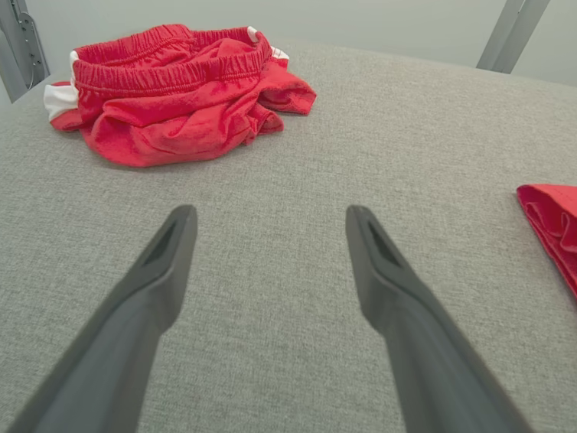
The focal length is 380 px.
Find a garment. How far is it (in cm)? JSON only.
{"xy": [179, 89], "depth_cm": 26.5}
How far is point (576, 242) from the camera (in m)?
0.215
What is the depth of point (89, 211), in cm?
23.6
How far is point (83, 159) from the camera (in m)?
0.269
